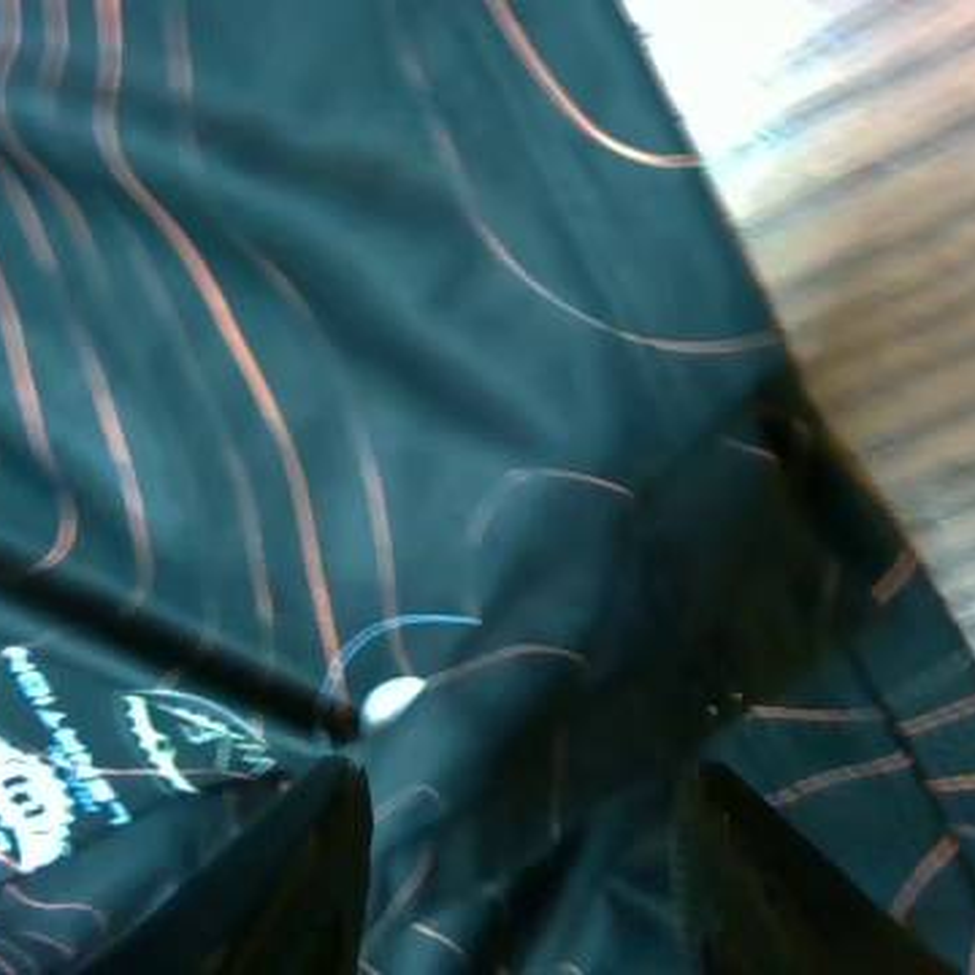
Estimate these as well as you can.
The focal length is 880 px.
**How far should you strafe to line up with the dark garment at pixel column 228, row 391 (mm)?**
left by 45 millimeters

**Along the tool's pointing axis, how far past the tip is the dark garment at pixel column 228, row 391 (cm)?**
5.7 centimeters

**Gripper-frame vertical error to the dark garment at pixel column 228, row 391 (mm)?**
up by 28 millimeters

